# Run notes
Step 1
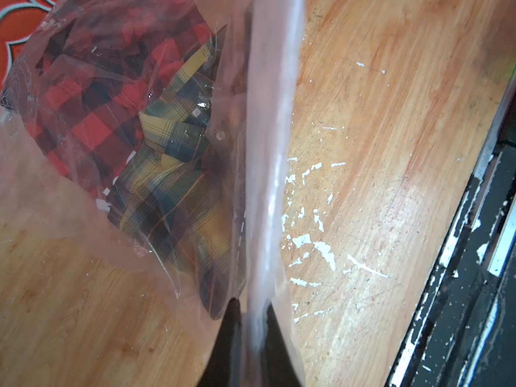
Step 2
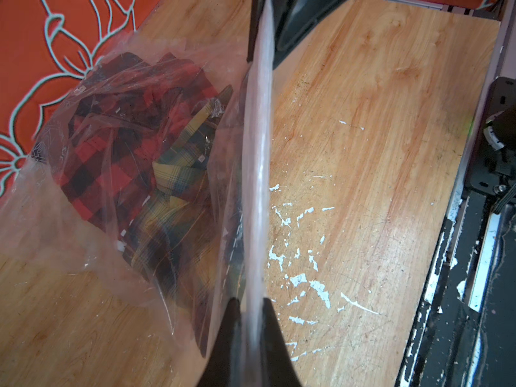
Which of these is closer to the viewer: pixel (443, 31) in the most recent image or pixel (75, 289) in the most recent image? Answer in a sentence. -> That's pixel (75, 289) in the most recent image.
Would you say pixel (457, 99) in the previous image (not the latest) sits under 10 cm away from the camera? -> no
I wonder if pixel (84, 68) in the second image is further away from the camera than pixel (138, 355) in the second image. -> yes
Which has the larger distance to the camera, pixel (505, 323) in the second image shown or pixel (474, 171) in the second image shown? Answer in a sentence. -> Pixel (474, 171) in the second image shown is further away.
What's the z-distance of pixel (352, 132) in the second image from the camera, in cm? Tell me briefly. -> Estimated at 36.9 cm.
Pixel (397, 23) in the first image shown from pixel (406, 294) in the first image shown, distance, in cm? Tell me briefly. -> Close to 35.4 cm.
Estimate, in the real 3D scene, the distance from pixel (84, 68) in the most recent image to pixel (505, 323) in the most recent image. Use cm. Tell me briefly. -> Roughly 79.8 cm.
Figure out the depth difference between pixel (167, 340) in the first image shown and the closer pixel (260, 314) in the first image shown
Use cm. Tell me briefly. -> Just about 20.4 cm.
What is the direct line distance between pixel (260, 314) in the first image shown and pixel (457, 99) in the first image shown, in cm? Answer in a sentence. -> It's about 37.6 cm.
